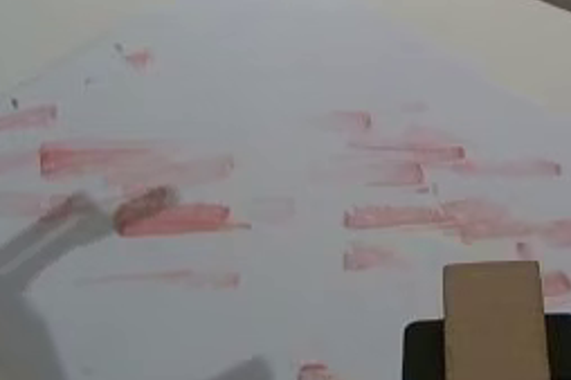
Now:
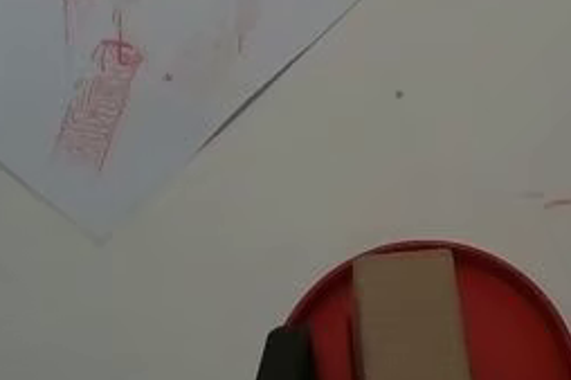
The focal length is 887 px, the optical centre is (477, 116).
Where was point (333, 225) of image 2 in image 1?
out of view
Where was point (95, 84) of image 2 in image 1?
out of view
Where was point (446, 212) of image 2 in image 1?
out of view
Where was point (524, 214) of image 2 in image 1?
out of view
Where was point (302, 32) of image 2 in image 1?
out of view
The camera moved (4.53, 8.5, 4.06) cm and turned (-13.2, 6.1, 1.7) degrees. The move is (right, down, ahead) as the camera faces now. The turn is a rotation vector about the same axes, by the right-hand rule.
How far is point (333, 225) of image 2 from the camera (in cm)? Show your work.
In image 1: out of view, so can't triangulate
Estimated depth: about 20.8 cm
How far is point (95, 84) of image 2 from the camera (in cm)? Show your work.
In image 1: out of view, so can't triangulate
Estimated depth: about 22.2 cm
